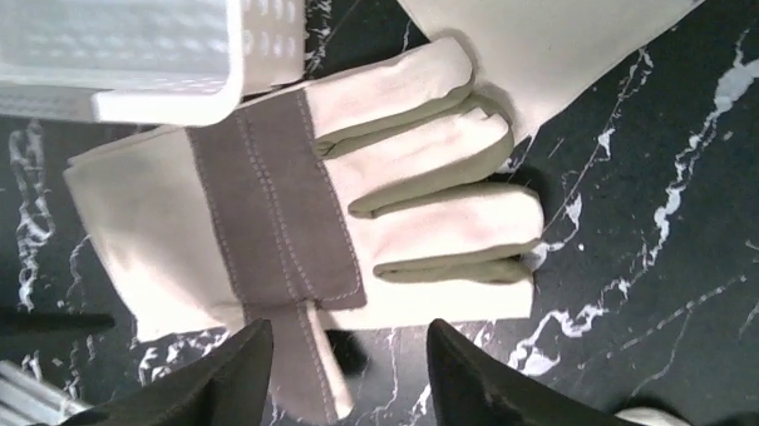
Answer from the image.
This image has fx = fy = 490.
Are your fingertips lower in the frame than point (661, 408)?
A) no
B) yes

A) no

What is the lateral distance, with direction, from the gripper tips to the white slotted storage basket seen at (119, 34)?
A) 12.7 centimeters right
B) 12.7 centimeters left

B) 12.7 centimeters left

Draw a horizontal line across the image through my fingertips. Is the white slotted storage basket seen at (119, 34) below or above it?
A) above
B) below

A) above

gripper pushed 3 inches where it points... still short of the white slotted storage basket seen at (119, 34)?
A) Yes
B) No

A) Yes

